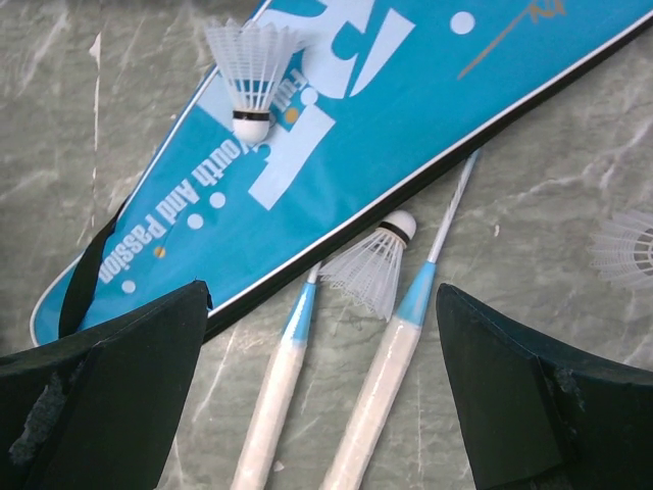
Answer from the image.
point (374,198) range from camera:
287 mm
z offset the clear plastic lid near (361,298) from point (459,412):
Not in frame
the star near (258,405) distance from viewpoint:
Not visible
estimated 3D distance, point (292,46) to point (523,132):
188 mm
